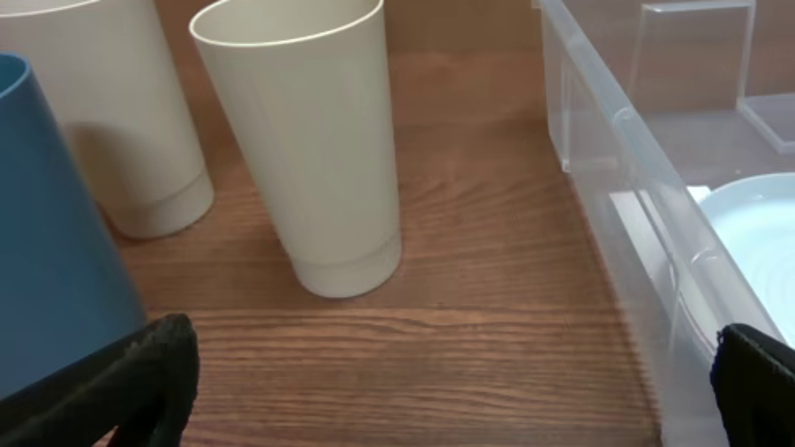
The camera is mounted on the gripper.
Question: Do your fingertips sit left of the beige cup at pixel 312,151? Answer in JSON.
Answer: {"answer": false}

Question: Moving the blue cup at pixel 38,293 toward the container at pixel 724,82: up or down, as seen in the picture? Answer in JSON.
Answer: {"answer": "up"}

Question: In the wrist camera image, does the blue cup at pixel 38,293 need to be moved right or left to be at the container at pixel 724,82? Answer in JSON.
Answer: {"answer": "right"}

